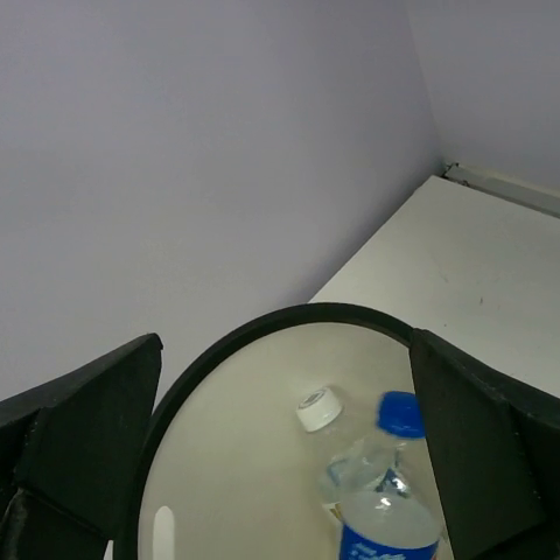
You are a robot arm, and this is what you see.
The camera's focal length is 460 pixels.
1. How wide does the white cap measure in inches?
0.9 in
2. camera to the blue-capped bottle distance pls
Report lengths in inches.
10.0 in
